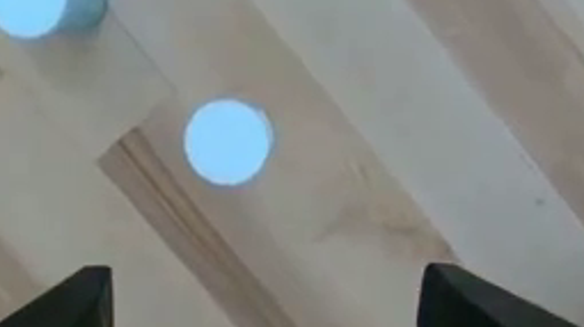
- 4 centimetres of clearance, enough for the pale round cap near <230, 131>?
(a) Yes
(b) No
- (a) Yes
